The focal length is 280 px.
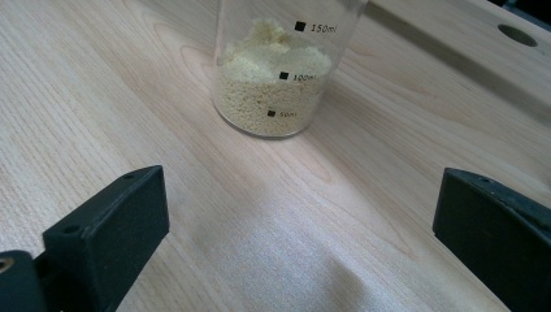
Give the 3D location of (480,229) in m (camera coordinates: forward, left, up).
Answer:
(0.073, -0.054, -0.019)

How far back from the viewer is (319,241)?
4.69 inches

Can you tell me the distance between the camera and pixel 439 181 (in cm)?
15.8

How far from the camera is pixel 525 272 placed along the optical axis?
0.061m

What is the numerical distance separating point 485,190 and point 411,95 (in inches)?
5.94

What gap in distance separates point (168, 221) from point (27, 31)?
6.12 inches

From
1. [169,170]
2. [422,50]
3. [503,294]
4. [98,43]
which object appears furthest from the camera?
[422,50]

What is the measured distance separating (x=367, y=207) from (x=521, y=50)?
0.330 m

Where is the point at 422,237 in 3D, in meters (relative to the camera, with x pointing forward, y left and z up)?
(0.132, -0.070, -0.038)

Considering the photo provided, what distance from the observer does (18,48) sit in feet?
0.481

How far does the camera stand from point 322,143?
15.5 centimetres

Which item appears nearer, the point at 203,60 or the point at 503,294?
the point at 503,294

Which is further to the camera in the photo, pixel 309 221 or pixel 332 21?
pixel 309 221

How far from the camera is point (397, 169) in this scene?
155 mm

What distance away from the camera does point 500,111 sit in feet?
0.728

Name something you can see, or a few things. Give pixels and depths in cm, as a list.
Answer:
- yellow-grain jar (280, 72): 11.5 cm

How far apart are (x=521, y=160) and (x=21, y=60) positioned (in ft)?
0.992

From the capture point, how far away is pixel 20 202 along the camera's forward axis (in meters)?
0.101
